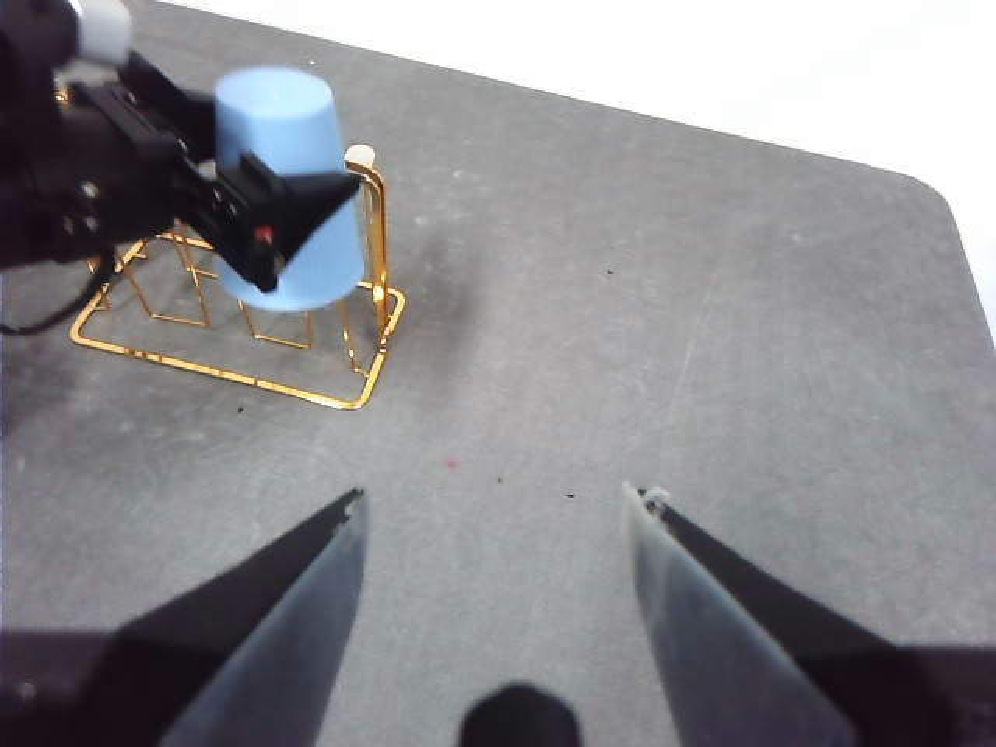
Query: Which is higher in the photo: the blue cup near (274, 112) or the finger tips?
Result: the blue cup near (274, 112)
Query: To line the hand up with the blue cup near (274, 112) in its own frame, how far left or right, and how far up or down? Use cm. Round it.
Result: left by 11 cm; up by 7 cm
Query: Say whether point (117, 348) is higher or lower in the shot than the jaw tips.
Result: higher
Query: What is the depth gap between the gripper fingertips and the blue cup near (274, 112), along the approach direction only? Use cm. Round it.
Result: around 24 cm
